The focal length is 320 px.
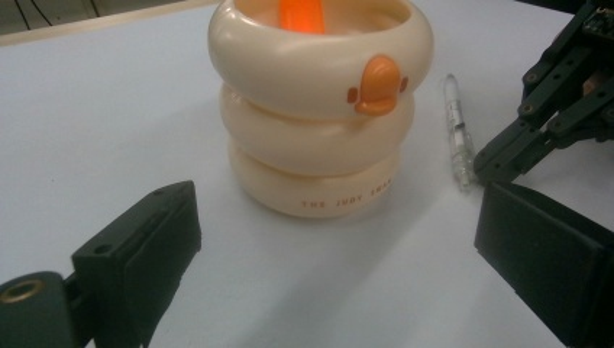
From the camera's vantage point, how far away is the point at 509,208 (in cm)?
8.1

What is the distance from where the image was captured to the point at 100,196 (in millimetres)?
186

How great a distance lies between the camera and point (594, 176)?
213 millimetres

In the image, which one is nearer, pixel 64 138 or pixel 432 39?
pixel 432 39

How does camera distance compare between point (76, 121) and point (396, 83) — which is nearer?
point (396, 83)

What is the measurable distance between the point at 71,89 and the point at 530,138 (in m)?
0.343

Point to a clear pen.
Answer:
(458, 131)

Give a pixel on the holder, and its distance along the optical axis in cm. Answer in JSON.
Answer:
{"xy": [319, 109], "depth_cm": 12.0}

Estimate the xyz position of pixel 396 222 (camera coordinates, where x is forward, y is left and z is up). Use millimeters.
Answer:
(181, -51, -28)

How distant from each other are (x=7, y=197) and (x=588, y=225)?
26.3 centimetres

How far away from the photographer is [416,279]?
0.517ft

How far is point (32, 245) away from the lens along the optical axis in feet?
0.533

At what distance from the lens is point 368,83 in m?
0.114

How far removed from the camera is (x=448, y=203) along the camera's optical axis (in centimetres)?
19.2

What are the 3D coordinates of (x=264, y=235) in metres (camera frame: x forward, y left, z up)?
(0.172, 0.024, -0.033)

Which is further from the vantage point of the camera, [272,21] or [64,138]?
[64,138]

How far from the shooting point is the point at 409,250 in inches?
6.66

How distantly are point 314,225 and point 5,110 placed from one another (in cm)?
25.6

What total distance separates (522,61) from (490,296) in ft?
0.958
